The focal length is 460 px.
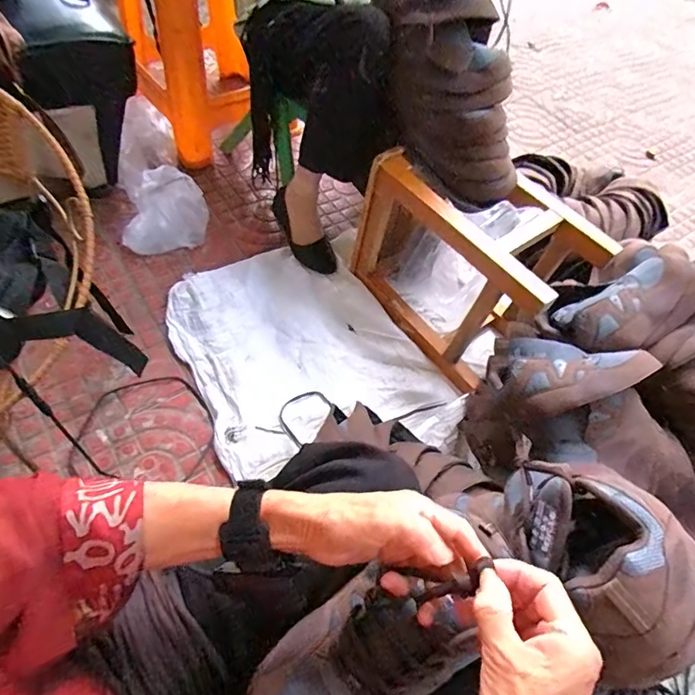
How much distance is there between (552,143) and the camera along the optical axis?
147.3 centimetres

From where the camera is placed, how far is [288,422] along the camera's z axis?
33.48 inches

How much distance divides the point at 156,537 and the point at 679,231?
58.48 inches

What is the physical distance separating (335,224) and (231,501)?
3.090 feet

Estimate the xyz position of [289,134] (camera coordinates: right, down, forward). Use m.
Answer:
(-0.135, -0.491, 1.068)

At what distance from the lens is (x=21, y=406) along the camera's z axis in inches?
31.43

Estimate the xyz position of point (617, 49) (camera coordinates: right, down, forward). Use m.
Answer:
(1.094, -1.207, 1.880)

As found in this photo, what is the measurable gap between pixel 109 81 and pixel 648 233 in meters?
1.200

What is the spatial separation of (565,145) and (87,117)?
53.03 inches

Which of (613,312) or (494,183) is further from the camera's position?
(494,183)

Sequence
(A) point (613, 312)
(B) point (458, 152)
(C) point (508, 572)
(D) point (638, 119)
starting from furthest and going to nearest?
(D) point (638, 119)
(B) point (458, 152)
(A) point (613, 312)
(C) point (508, 572)

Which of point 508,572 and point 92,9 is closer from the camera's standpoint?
point 508,572

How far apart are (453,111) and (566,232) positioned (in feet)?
0.929

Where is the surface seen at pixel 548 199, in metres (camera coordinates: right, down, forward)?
(0.358, -0.264, 0.826)

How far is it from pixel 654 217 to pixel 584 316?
570mm

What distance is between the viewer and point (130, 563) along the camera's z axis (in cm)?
31.8

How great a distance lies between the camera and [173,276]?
1.021m

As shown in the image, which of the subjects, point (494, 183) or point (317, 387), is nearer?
point (494, 183)

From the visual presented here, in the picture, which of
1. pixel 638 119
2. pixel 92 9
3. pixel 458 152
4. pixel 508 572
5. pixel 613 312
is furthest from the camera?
pixel 638 119

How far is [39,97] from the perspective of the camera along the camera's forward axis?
3.065ft

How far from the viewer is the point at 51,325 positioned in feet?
1.736

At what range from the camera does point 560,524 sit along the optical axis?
0.384 meters

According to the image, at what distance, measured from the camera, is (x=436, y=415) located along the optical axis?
0.880 meters
